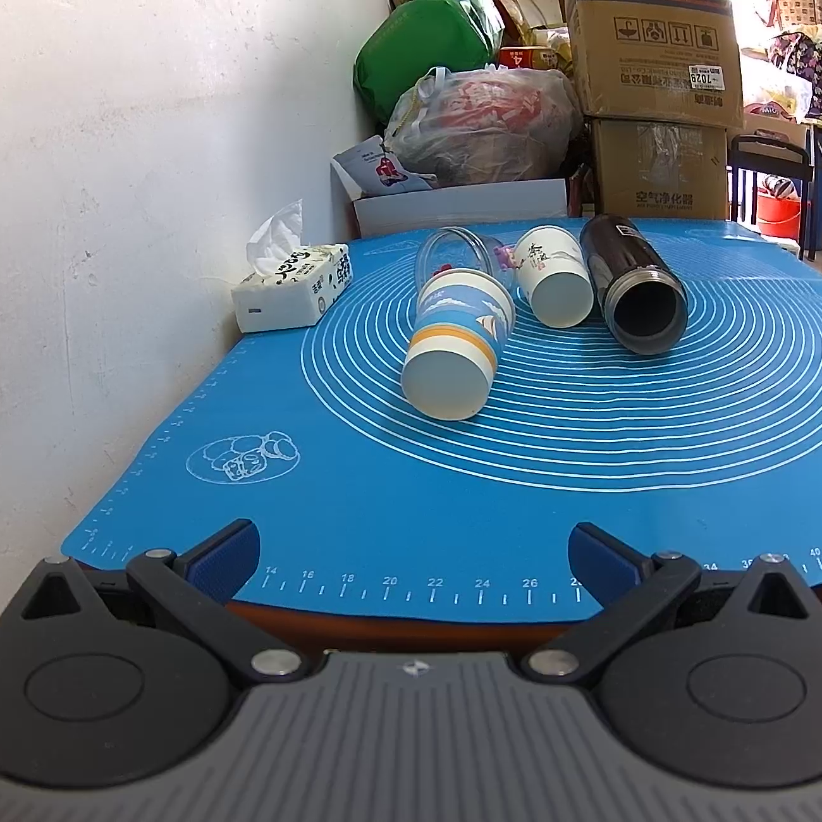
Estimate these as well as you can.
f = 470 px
I'm curious, is the matt paper cup located at (464, 320) narrower than 3 centimetres?
Options: No | Yes
No
For a robot that picked up the white paper cup located at (551, 275), which way would it carry it to reach the tissue box located at (309, 281), left or right in the frame?
Options: left | right
left
Relative to the matt paper cup located at (464, 320), which way is the tissue box located at (309, 281) in the photo: right or left?
Options: right | left
left
The tissue box located at (309, 281) is where the matt paper cup located at (464, 320) needs to go. Does it have to move closer to the camera or farther from the camera?
Options: closer | farther
farther
